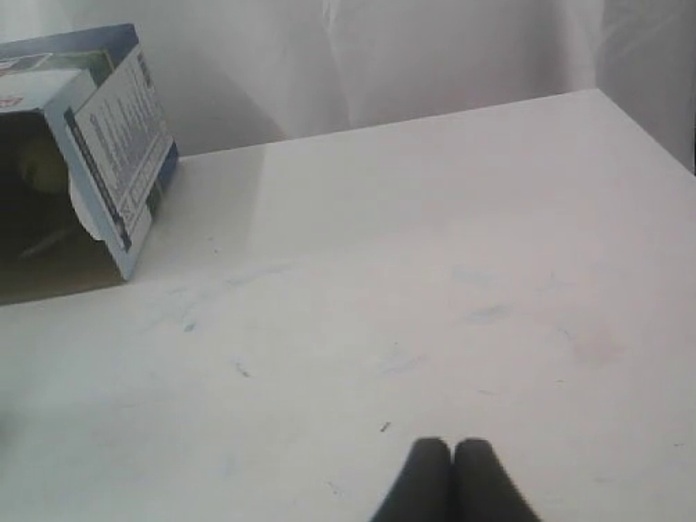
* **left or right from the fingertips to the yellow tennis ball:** Left
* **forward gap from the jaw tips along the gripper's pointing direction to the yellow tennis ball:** 0.350 m
